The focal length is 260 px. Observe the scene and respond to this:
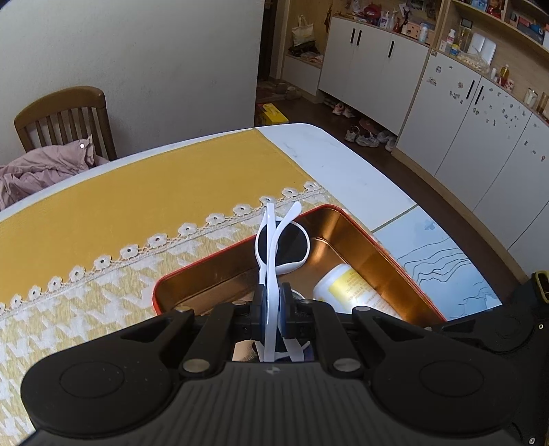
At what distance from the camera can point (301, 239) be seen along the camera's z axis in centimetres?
18.3

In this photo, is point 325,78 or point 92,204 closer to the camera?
point 92,204

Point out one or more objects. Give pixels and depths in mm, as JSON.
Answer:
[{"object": "yellow-and-white cloth", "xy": [103, 274], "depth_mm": 227}, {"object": "tin", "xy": [377, 254], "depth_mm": 216}, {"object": "white table", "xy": [336, 161], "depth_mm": 405}]

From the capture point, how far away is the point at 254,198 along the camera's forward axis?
0.32 meters

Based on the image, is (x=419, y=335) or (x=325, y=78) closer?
(x=419, y=335)

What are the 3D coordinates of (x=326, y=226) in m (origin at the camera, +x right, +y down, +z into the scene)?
(0.054, -0.003, 0.256)

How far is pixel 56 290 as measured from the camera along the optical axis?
0.20 metres

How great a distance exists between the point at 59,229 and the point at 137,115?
82.3 centimetres

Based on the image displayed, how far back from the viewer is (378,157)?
1830 millimetres

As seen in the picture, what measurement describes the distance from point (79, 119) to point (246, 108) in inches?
30.84

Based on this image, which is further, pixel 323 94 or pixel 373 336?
pixel 323 94

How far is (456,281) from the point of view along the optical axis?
27.3cm

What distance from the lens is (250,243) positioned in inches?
8.20

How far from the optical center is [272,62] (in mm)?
2503

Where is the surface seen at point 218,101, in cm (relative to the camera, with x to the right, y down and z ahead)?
(-24.6, -58.1, 105.1)

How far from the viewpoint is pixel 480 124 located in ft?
3.75

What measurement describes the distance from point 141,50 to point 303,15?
2.29m
